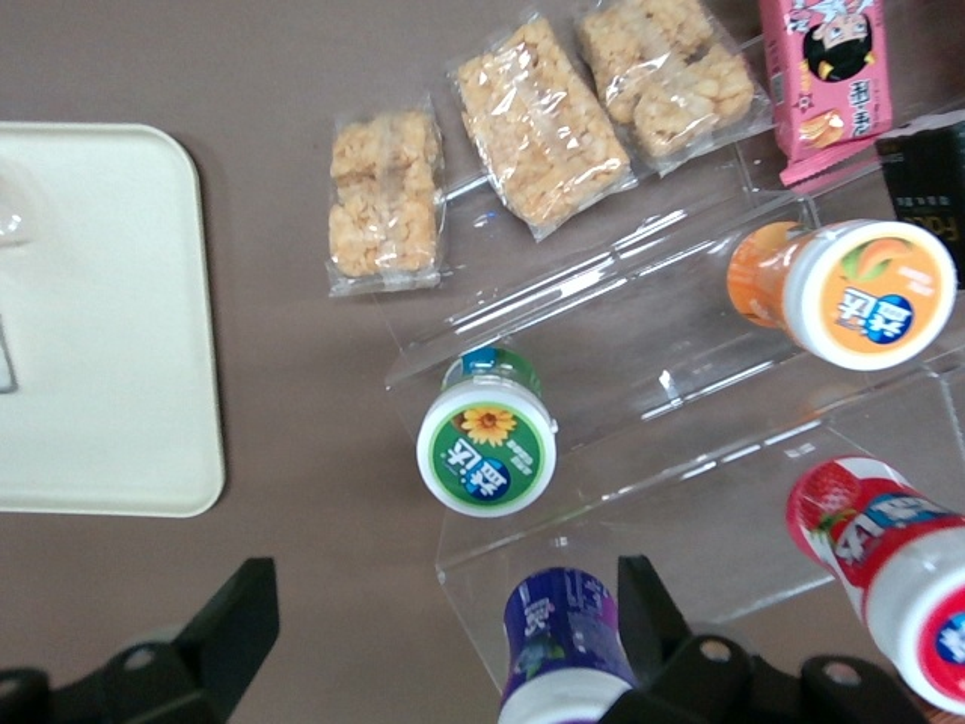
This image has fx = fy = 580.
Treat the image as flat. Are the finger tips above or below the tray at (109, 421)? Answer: below
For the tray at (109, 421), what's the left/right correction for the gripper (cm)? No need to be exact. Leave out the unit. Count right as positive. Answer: -26
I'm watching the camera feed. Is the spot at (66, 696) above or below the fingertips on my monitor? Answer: below
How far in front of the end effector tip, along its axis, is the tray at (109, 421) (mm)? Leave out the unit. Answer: 252
